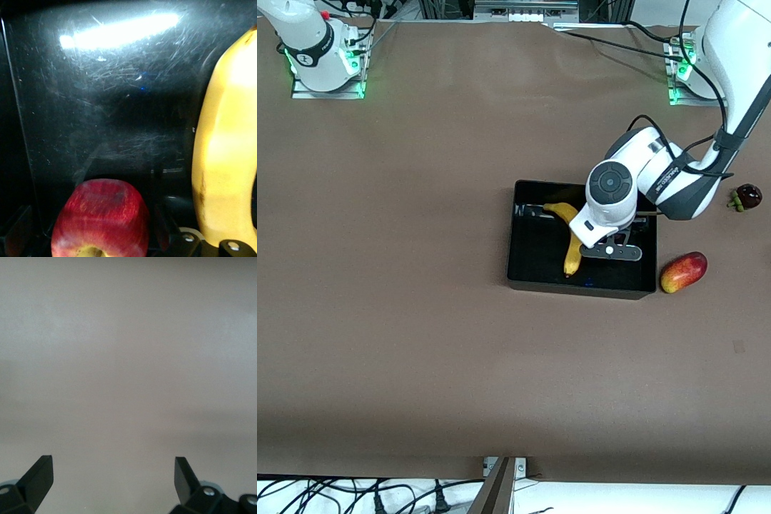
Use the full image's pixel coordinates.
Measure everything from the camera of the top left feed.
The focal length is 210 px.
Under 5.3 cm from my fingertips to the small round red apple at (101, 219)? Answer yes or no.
yes
